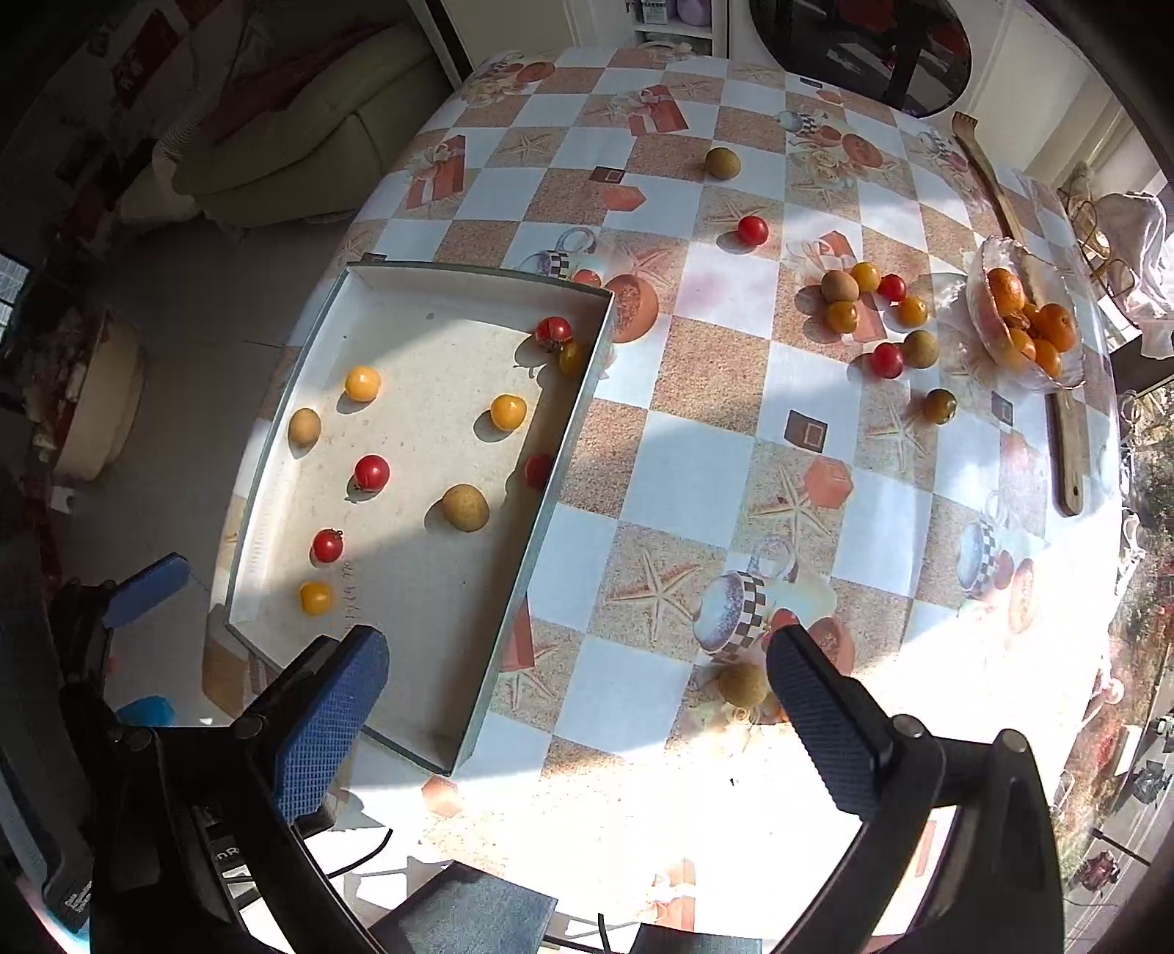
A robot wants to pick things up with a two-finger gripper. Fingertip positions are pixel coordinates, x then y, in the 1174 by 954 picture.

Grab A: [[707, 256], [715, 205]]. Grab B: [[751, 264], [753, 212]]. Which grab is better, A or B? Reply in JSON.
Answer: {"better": "B", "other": "misses"}

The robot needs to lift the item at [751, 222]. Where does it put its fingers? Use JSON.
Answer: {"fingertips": [[712, 233], [790, 241]]}

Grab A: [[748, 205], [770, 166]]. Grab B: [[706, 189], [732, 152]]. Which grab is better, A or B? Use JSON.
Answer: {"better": "B", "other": "misses"}

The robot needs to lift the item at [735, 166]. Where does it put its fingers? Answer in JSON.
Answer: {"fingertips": [[694, 183], [750, 161]]}

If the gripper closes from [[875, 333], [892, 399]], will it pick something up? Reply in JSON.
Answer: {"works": true}

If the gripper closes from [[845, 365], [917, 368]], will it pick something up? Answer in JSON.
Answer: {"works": false, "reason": "blocked"}

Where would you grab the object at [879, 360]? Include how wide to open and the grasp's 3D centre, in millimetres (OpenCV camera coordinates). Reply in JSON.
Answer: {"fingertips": [[869, 327], [897, 405]], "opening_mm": 55, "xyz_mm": [194, -86, 228]}

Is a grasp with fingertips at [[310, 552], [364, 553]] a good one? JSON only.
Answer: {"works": true}

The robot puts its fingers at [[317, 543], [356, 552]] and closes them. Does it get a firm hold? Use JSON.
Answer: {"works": true}

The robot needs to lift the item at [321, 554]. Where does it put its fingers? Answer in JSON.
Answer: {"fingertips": [[311, 533], [365, 551]]}

